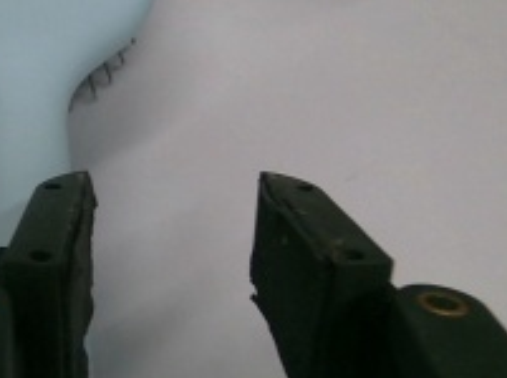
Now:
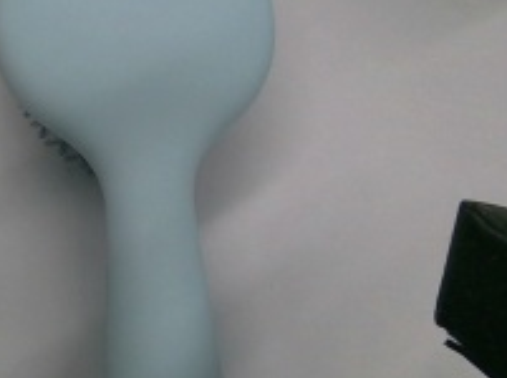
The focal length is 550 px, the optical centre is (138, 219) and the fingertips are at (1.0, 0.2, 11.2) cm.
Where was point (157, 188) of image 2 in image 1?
[26, 104]
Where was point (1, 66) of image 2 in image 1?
out of view
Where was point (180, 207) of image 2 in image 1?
[48, 123]
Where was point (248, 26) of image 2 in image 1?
out of view
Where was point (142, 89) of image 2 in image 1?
[18, 15]
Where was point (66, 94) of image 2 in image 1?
out of view
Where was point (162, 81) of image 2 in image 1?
[38, 9]
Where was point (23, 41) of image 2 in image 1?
out of view
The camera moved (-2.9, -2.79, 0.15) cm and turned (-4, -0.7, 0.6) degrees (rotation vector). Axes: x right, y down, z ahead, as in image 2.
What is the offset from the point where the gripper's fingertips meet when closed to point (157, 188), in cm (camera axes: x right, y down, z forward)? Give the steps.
Same point in image 1: (26, 104)
Lens distortion: small
Corrected for the turn = (26, 104) rotated by (4, 0.7, -0.6) degrees = (30, 65)
Shift in x = 30 − 157 = -127 px
Pixels from centre = 30 − 138 = -108 px
Depth = (focal length × move right − pixels from centre × move ahead) / shift = (550 × (-2.9) − (-108) × 0.15) / (-127) = (-1595 − (-16.2)) / (-127) = -1578.8 / (-127) = 12.4 cm
Right of the camera = (x − centre x) × depth / focal length = (157 − 138) × 12.4 / 550 = 0.4 cm
Down from the camera = (y − centre y) × depth / focal length = (188 − 219) × 12.4 / 550 = -0.7 cm
From the fingertips = (right, down, depth) − fingertips = (0.4, -0.7, 12.4) − (1.0, 0.2, 11.2) = (-0.6, -0.9, 1.2) cm
Between the fingers? maybe
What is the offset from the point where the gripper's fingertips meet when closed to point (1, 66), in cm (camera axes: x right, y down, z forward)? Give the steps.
Same point in image 1: out of view, so can't triangulate
Depth by eye ≈ 12.8 cm
Right of the camera = (x − centre x) × depth / focal length = (1 − 138) × 12.8 / 550 = -3.2 cm
Down from the camera = (y − centre y) × depth / focal length = (66 − 219) × 12.8 / 550 = -3.6 cm
From the fingertips = (right, down, depth) − fingertips = (-3.2, -3.6, 12.8) − (1.0, 0.2, 11.2) = (-4.2, -3.8, 1.6) cm
Between the fingers? no
